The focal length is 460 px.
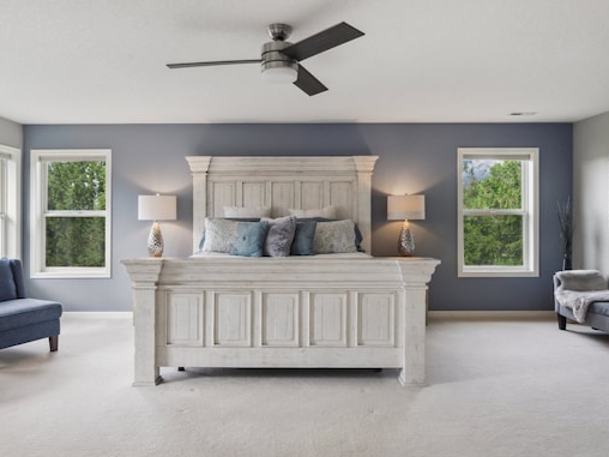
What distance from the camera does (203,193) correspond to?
556cm

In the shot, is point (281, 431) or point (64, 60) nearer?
point (281, 431)

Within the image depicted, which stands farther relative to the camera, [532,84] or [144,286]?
[532,84]

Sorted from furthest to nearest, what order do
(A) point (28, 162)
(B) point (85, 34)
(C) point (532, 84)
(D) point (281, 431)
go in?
(A) point (28, 162) > (C) point (532, 84) > (B) point (85, 34) > (D) point (281, 431)

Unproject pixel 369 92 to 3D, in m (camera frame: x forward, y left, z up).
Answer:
(4.49, -0.62, 1.30)

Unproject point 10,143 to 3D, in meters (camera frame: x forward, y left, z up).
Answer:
(5.41, 3.54, 1.02)

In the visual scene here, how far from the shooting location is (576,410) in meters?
2.93

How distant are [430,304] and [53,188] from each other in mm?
5003

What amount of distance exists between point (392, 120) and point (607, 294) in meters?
2.94

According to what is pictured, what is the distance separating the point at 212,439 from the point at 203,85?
3029 millimetres

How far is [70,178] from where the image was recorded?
19.0 ft

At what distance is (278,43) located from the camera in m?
2.81

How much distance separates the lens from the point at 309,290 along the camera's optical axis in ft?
10.7

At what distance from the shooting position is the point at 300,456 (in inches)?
89.9

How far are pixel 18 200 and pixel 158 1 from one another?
162 inches

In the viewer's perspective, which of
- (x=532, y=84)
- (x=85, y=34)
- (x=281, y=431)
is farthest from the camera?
(x=532, y=84)

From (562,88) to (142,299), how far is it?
4.10 meters

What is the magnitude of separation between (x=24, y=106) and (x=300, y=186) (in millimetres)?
3137

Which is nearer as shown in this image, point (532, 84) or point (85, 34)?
point (85, 34)

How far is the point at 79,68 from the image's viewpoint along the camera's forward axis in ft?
12.1

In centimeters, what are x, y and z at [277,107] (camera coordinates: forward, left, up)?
(501, 30, 131)

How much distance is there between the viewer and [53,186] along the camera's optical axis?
5.79 meters

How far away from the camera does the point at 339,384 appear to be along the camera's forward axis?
3.30 metres
